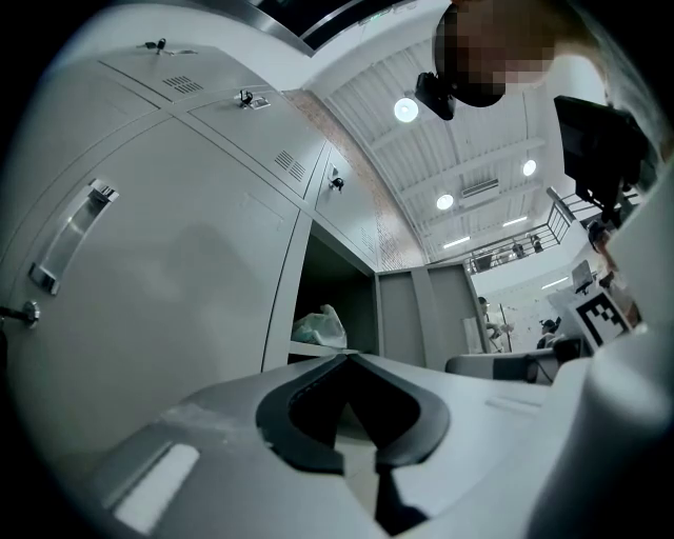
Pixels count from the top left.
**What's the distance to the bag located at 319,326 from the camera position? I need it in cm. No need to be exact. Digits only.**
32

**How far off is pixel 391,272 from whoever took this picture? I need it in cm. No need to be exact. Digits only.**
42

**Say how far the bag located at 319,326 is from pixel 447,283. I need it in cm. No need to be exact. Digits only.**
33

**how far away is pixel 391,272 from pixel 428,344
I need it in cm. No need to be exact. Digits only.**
20

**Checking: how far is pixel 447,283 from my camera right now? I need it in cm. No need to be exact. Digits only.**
36

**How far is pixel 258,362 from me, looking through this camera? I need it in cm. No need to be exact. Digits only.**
14

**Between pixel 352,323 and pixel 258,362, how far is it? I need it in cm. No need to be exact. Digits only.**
31

